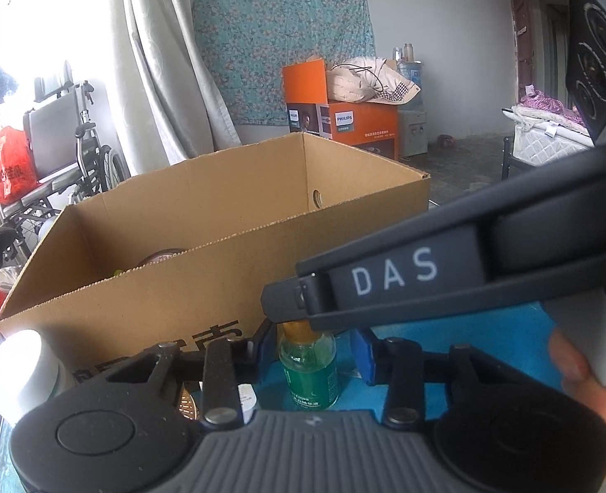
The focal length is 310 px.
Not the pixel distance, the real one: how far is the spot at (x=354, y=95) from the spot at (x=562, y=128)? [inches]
39.4 inches
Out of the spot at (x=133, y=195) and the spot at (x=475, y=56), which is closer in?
the spot at (x=133, y=195)
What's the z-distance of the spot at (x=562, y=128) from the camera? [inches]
36.6 inches
